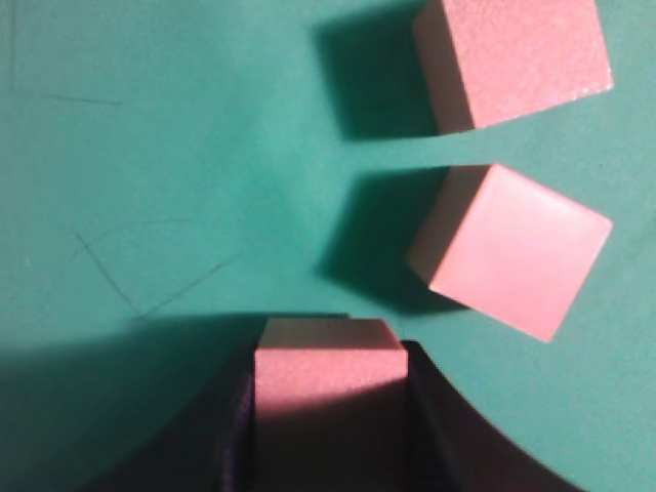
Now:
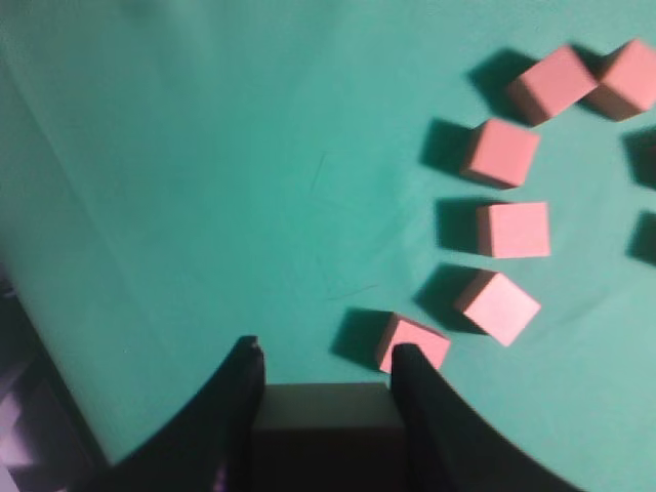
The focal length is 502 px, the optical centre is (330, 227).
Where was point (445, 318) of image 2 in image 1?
[396, 293]
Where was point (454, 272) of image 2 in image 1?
[395, 186]
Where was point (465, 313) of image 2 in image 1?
[435, 286]
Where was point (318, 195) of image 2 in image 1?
[35, 86]
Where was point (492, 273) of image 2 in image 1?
[479, 169]
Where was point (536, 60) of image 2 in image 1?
out of view
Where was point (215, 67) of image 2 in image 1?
out of view
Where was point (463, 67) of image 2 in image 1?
out of view
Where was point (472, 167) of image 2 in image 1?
out of view
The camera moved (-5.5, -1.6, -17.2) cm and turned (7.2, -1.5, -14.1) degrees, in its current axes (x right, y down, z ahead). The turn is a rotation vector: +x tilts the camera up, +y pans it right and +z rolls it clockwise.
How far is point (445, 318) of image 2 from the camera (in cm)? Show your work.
Match in image 1: (396, 293)
Lens distortion: small
With the camera's turn undone = (396, 293) rotated by (-7.2, 1.5, 14.1) degrees = (385, 375)
Disparity in x = 385 - 445 = -60 px
Pixels from centre = 385 - 330 = 55 px
Depth = (focal length * move right - pixels from centre * move ahead) / disparity = (502 * (-5.5) - 55 * (-17.2)) / (-60) = (-2761 - (-946)) / (-60) = -1815 / (-60) = 30.2 cm
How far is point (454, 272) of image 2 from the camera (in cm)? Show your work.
Match in image 1: (395, 186)
Lens distortion: small
With the camera's turn undone = (395, 186) rotated by (-7.2, 1.5, 14.1) degrees = (409, 267)
Disparity in x = 409 - 454 = -45 px
Pixels from centre = 409 - 330 = 79 px
Depth = (focal length * move right - pixels from centre * move ahead) / disparity = (502 * (-5.5) - 79 * (-17.2)) / (-45) = (-2761 - (-1358.8)) / (-45) = -1402.2 / (-45) = 31.2 cm
